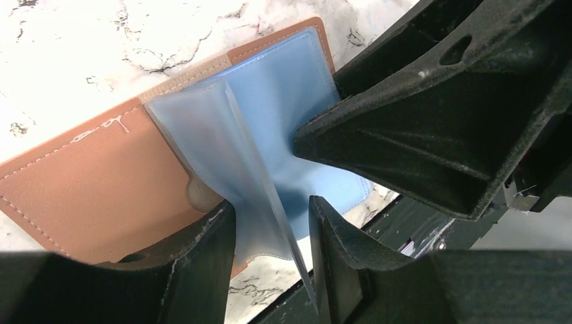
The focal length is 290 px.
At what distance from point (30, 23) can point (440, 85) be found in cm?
13.7

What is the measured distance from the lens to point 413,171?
120mm

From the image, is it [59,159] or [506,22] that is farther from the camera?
[59,159]

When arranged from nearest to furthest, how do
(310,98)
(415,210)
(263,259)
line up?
1. (310,98)
2. (263,259)
3. (415,210)

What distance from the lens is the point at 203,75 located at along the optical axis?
13.1cm

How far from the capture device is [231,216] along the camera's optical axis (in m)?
0.13

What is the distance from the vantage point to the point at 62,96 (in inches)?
4.20

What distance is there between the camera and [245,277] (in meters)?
0.17

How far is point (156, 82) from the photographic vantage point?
0.400 feet

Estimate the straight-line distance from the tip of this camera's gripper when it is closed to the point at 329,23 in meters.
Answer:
0.10

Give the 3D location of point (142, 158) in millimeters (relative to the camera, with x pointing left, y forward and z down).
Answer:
(63, 125, -3)

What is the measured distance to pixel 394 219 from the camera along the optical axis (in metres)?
0.23

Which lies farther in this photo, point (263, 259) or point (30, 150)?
point (263, 259)

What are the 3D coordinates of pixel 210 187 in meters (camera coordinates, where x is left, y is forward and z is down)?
(0.036, 0.133, 0.010)

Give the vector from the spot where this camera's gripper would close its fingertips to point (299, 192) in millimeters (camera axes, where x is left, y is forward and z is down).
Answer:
(-13, 3, -5)

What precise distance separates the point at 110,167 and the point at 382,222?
0.19 metres

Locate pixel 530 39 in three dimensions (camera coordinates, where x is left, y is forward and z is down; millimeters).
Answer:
(-57, 69, -30)

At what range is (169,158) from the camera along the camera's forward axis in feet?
0.43

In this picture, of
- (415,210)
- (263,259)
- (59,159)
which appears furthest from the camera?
(415,210)

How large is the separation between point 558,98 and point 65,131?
0.15m

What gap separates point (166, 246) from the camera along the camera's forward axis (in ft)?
0.27

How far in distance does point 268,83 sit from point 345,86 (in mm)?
43

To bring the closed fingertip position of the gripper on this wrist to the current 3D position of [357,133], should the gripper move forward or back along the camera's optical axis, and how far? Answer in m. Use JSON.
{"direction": "back", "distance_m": 0.033}

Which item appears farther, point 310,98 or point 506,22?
point 310,98

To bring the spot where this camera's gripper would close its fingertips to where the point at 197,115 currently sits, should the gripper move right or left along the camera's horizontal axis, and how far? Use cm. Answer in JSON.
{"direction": "left", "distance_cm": 2.8}

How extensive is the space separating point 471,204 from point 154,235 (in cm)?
13.3

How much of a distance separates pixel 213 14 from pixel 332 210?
100mm
